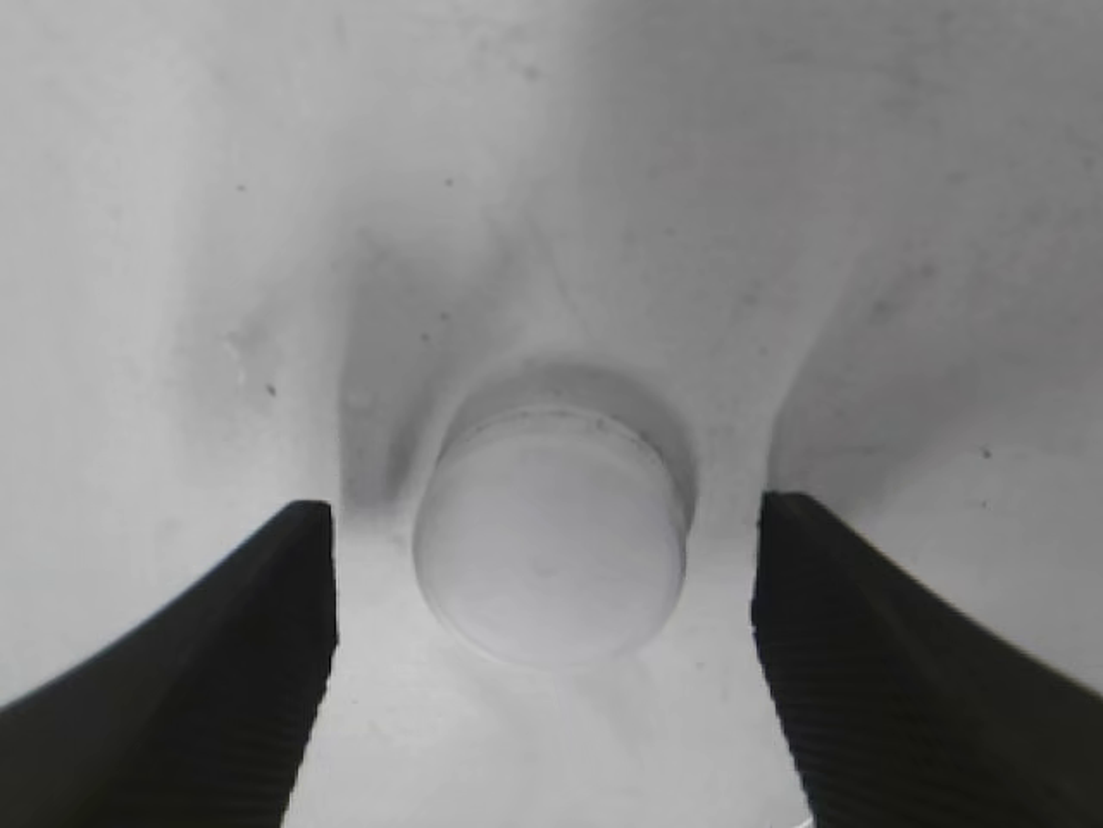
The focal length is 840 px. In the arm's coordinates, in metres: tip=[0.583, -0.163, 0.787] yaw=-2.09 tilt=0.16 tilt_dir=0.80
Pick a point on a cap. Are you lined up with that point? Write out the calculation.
Cap: at (548, 544)
Going straight down, the gripper lands at: (547, 560)
Offset right in the picture ≈ 0.001 m
Offset up in the picture ≈ 0.005 m
Picture right, in the arm's axes = (cos(yaw), sin(yaw)) = (cos(-2.09), sin(-2.09)) = (-0.496, -0.868)
Picture up, in the arm's axes = (-sin(yaw), cos(yaw)) = (0.868, -0.496)
Move = offset right · picture right + offset up · picture up = 0.001 · (-0.496, -0.868) + 0.005 · (0.868, -0.496) = (0.004, -0.003) m
Target = tip + move = (0.583, -0.163) + (0.004, -0.003) = (0.587, -0.166) m
Distance to move = √(0.004² + (-0.003)²) = 0.005 m
Lined up (within 0.02 m)? 0.005 < 0.02, so yes
